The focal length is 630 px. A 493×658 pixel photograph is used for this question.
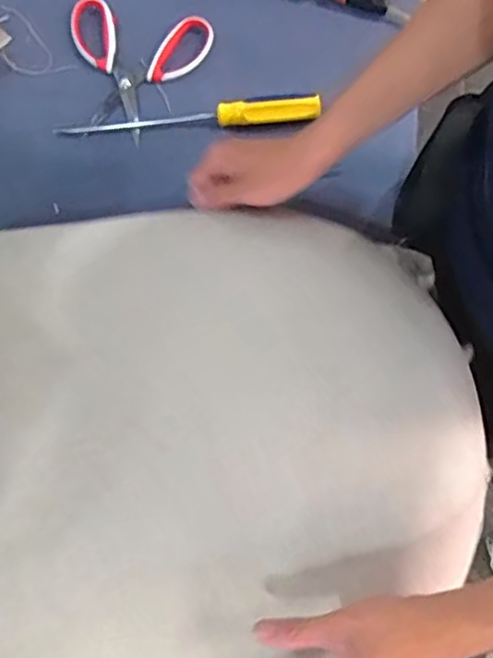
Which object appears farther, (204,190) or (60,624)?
(204,190)

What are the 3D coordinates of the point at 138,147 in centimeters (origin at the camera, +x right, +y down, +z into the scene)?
(-12.0, -20.3, 70.4)

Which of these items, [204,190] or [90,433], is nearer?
[90,433]

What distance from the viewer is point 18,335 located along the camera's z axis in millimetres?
583

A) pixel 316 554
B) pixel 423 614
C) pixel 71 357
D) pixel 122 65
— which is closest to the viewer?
pixel 423 614

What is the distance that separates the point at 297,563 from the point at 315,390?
0.139 m

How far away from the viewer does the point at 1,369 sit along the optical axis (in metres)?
0.575

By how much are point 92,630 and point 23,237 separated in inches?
14.50

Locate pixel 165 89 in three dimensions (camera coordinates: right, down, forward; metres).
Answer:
(-0.092, -0.272, 0.715)

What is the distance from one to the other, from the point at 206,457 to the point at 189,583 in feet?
0.331

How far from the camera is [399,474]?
51.3 cm

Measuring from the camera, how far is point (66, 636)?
0.513 meters

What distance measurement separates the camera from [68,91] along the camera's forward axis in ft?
2.367

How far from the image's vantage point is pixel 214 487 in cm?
53.0

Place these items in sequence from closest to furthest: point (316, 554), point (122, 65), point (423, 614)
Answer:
1. point (423, 614)
2. point (316, 554)
3. point (122, 65)

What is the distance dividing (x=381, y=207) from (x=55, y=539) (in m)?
0.459

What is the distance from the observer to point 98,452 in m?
0.536

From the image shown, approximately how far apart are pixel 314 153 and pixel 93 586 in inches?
15.89

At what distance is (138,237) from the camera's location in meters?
0.611

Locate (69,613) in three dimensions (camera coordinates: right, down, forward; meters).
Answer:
(-0.144, 0.231, 0.516)

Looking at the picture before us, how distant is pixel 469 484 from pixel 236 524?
194 millimetres

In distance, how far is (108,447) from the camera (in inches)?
21.14

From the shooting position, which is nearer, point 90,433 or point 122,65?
point 90,433
